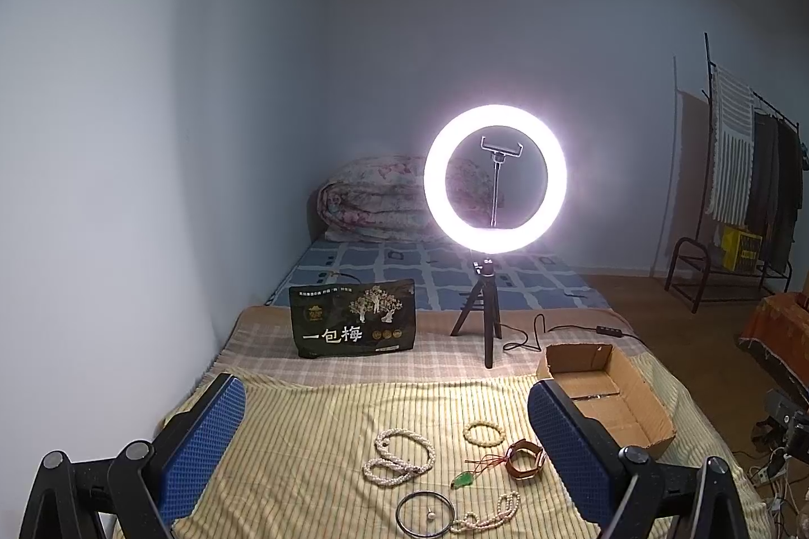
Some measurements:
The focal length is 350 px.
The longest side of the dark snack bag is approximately 241 millimeters.
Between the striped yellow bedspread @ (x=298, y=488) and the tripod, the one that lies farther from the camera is the tripod.
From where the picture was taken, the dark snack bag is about 655 millimeters away.
